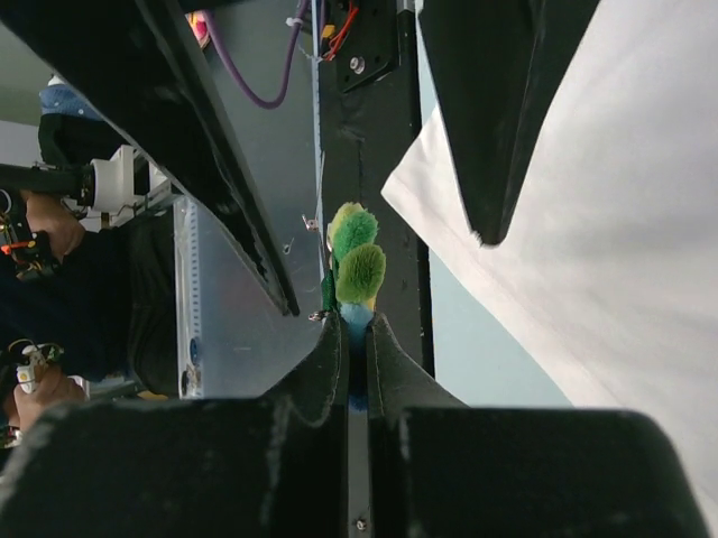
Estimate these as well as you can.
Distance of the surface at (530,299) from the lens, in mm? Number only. 267
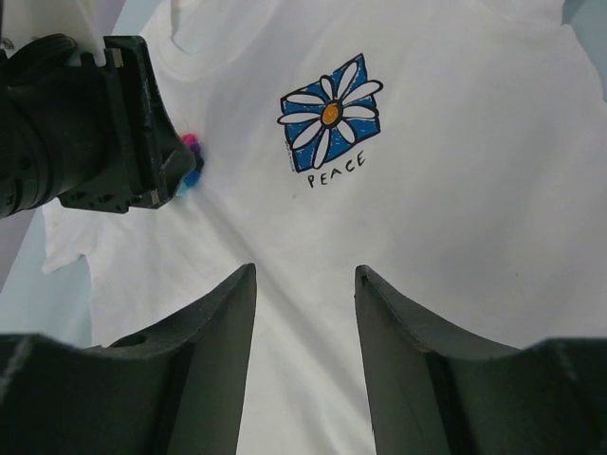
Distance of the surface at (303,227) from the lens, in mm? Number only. 273
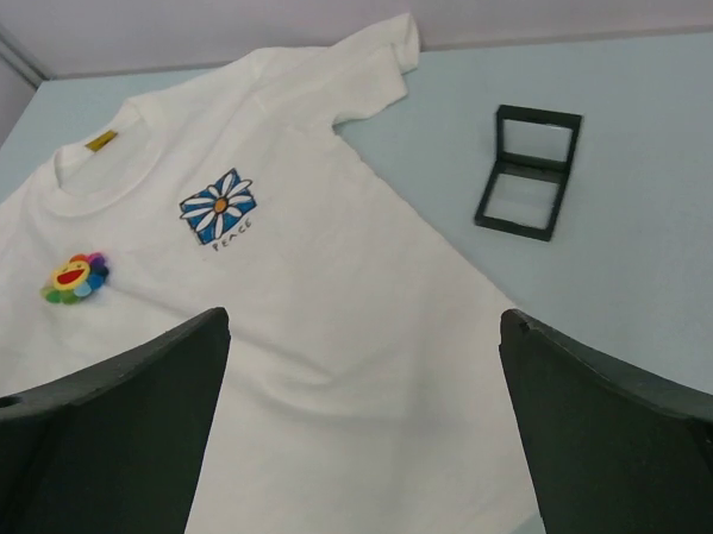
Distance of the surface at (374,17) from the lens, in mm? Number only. 539
